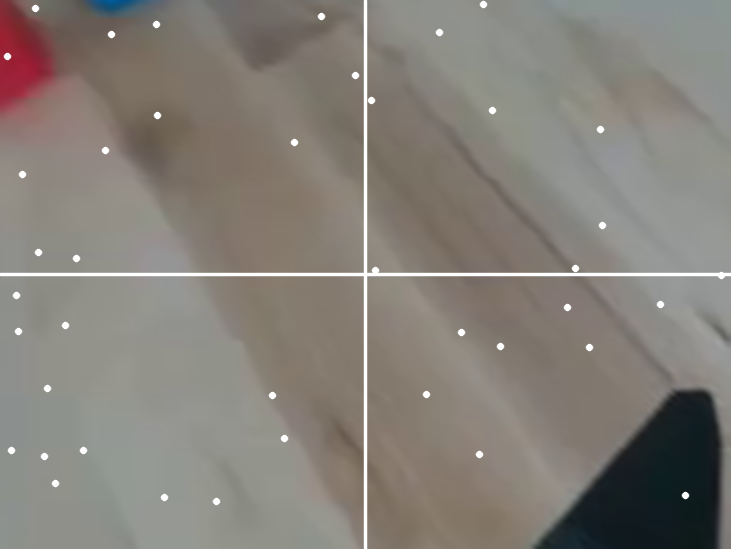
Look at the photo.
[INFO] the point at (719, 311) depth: 24.2 cm
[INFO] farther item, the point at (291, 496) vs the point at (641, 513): the point at (291, 496)
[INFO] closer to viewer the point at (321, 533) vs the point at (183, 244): the point at (321, 533)
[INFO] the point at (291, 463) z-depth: 26.6 cm
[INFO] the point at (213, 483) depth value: 27.2 cm
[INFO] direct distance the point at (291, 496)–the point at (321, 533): 1.3 cm
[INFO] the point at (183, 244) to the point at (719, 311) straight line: 14.7 cm
